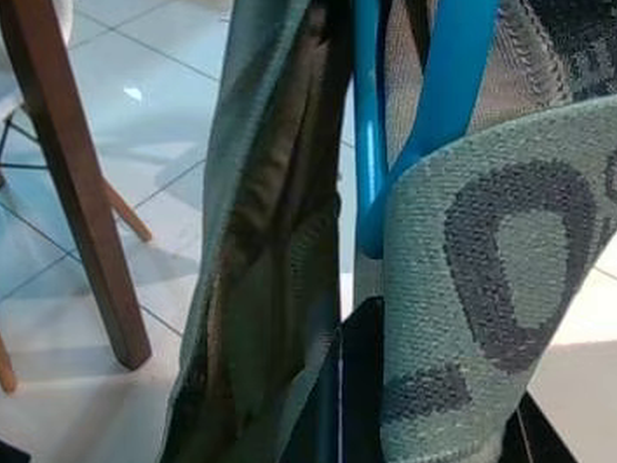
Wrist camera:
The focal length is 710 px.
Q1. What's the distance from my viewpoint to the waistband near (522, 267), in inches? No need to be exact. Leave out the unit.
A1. 3

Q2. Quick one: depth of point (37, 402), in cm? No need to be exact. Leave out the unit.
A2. 99

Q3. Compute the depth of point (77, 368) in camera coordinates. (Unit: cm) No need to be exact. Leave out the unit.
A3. 103

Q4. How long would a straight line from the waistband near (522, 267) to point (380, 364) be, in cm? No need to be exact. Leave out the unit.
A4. 2

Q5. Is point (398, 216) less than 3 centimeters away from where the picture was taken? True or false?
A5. false

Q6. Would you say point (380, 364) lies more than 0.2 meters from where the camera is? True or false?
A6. false

